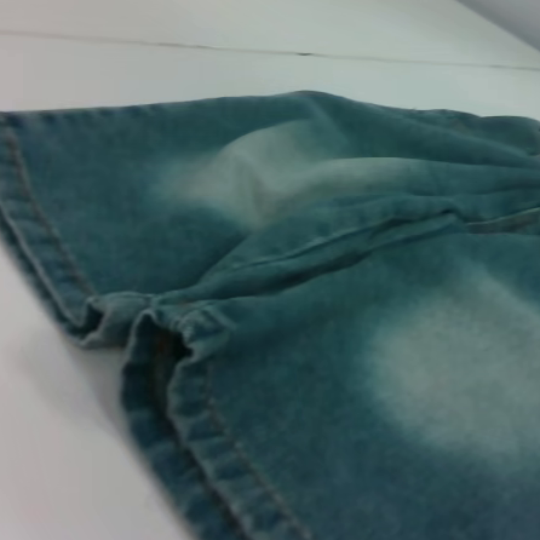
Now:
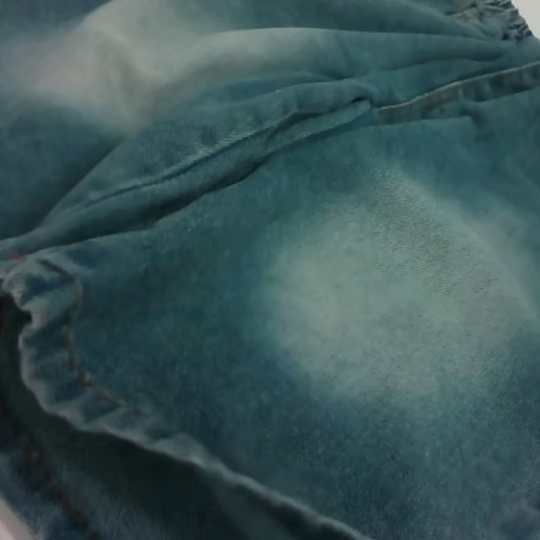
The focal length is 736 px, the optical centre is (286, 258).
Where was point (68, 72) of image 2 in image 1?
[213, 184]
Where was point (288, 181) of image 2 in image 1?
[386, 271]
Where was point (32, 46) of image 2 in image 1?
[184, 167]
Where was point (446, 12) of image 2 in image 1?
[528, 153]
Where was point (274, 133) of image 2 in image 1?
[374, 233]
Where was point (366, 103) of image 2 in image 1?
[453, 215]
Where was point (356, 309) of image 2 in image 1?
[443, 378]
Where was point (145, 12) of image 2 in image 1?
[273, 144]
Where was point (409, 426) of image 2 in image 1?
[490, 475]
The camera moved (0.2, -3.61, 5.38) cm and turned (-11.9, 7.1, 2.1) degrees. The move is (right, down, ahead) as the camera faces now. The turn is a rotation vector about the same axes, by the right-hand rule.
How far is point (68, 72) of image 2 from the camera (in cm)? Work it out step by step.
In image 1: (213, 184)
Lens distortion: small
Corrected for the turn = (213, 184) rotated by (11.9, -7.1, -2.1) degrees = (108, 25)
Parallax in y = 25 - 72 = -47 px
Pixels from centre = 25 - 258 = -233 px
Depth = (focal length · move down - pixels from centre · move ahead) / parallax = (736 · (-3.61) - (-233) · 5.38) / (-47) = (-2656.96 - (-1253.54)) / (-47) = -1403.42 / (-47) = 29.9 cm
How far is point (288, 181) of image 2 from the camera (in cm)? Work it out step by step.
In image 1: (386, 271)
Lens distortion: small
Corrected for the turn = (386, 271) rotated by (11.9, -7.1, -2.1) degrees = (292, 115)
Parallax in y = 115 - 181 = -66 px
Pixels from centre = 115 - 258 = -143 px
Depth = (focal length · move down - pixels from centre · move ahead) / parallax = (736 · (-3.61) - (-143) · 5.38) / (-66) = (-2656.96 - (-769.34)) / (-66) = -1887.62 / (-66) = 28.6 cm
